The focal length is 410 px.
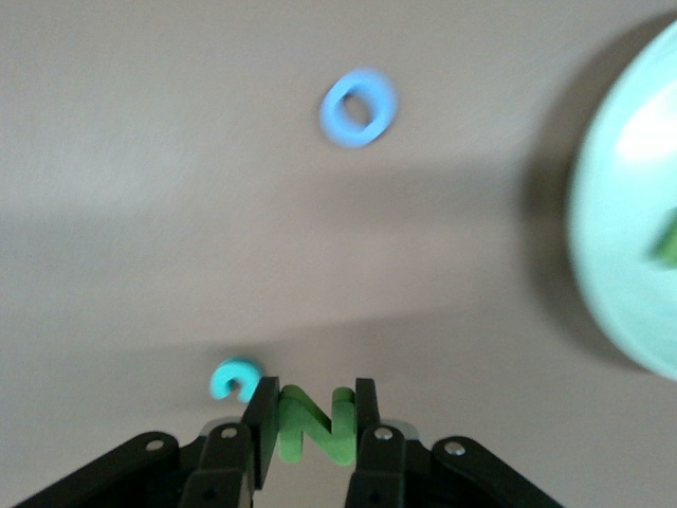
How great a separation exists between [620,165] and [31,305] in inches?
11.87

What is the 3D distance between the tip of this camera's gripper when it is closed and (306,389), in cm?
6.0

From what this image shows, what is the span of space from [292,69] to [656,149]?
17.9 centimetres

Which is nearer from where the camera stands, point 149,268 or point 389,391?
point 149,268

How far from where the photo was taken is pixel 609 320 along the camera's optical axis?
212mm

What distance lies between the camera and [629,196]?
0.657 ft

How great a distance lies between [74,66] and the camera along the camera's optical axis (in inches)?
7.28

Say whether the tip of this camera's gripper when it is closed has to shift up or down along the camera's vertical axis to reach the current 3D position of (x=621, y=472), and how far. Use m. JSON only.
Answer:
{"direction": "down", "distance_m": 0.066}

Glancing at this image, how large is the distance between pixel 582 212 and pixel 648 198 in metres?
0.035

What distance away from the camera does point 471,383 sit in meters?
0.227

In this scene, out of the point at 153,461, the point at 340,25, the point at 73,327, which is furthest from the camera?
the point at 73,327

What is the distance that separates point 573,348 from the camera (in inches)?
8.87

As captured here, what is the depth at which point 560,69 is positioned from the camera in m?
0.195

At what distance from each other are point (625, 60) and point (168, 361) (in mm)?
273

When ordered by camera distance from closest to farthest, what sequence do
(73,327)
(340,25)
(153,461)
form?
(153,461) → (340,25) → (73,327)

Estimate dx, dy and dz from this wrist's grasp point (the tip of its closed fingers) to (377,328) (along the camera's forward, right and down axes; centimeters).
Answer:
(5.3, 2.9, -2.5)

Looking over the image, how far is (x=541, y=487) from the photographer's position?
0.243 meters

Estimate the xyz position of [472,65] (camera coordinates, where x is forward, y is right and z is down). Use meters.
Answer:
(0.193, 0.062, -0.092)

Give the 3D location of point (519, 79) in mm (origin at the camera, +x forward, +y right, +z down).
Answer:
(195, 85, -86)

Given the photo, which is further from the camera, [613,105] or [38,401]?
[38,401]

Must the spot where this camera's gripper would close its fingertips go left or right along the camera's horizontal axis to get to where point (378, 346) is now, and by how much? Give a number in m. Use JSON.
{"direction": "right", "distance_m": 0.030}

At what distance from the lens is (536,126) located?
0.200 meters

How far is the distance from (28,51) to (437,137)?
191 mm

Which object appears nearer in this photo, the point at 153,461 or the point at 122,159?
the point at 153,461

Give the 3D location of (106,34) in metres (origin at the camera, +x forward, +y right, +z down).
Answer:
(0.183, -0.106, -0.101)

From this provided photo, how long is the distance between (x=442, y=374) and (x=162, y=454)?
15.8cm

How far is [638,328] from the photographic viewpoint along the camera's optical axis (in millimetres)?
210
